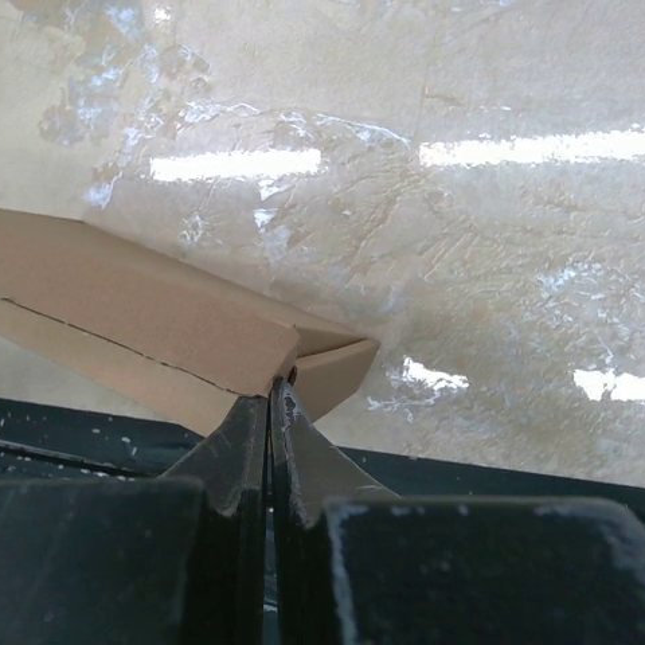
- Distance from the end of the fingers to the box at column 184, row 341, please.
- roughly 29 mm
